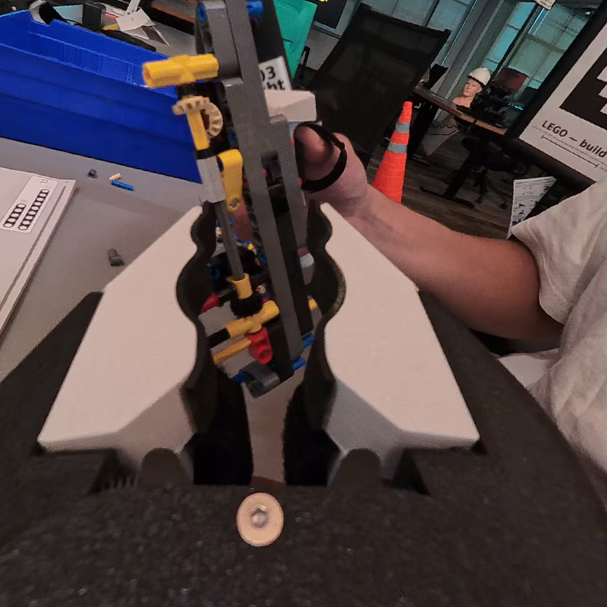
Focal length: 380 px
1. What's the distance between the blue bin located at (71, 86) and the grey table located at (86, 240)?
~184 mm.
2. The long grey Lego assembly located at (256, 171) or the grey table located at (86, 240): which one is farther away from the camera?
The grey table.
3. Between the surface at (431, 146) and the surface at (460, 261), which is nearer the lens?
The surface at (460, 261).
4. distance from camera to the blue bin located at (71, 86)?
~356 mm.
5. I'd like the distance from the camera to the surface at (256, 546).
~52 mm.
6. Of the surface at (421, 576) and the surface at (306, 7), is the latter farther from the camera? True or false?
True.
